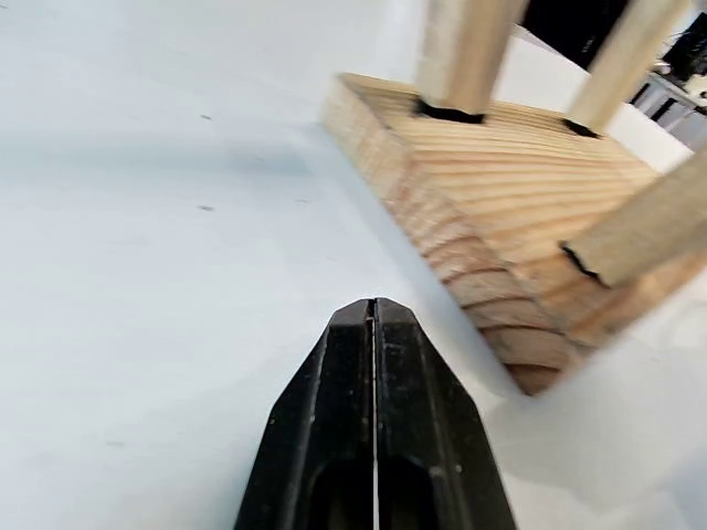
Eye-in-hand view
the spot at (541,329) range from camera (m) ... 0.11
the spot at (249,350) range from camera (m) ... 0.10
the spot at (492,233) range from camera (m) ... 0.13
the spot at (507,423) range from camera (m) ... 0.11
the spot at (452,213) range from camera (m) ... 0.14
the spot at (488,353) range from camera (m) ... 0.13
